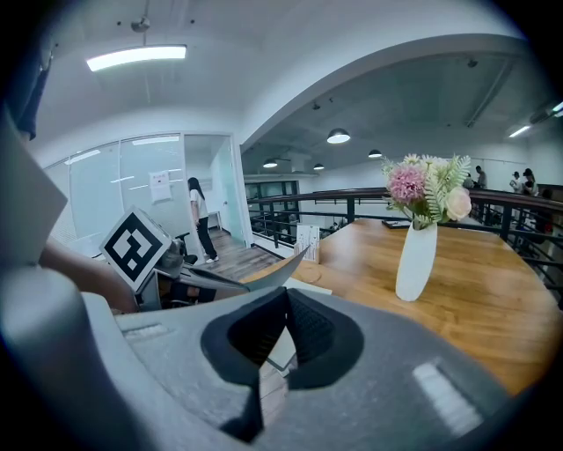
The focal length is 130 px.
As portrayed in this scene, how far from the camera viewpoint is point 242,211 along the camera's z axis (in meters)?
2.638

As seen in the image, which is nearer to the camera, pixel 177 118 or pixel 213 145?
pixel 177 118

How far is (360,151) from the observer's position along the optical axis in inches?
181.43

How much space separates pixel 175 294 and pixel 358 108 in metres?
4.496

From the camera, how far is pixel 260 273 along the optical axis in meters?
0.449

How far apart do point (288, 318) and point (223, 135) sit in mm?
3027

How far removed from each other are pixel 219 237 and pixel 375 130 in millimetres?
6261

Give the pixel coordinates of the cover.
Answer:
[264,277]

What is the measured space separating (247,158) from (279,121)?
10.468ft

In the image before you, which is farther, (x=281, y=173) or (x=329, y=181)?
(x=329, y=181)

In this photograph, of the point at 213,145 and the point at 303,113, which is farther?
the point at 303,113

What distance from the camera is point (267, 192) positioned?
545.5cm

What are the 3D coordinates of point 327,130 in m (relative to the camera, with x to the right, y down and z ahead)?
(1.483, -3.063, 3.845)

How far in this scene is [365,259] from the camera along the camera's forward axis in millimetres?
437

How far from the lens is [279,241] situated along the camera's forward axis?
2477mm

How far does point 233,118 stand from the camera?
7.356 feet

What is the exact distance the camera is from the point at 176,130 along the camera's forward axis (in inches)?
65.59

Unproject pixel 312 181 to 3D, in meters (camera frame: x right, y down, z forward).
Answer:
(1.450, -1.990, 6.381)
